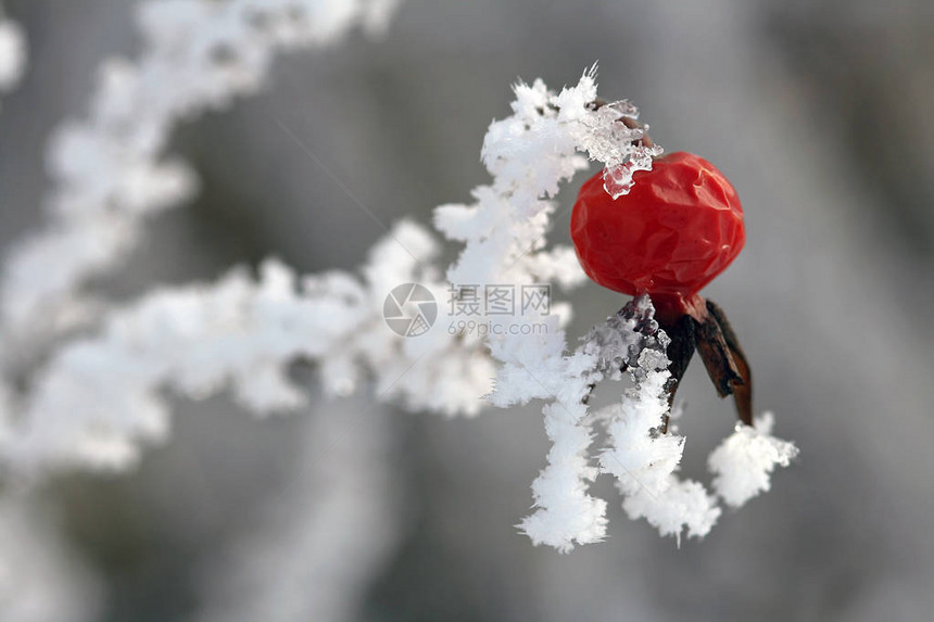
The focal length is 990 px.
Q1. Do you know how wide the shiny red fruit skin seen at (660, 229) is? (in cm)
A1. roughly 1.2 centimetres

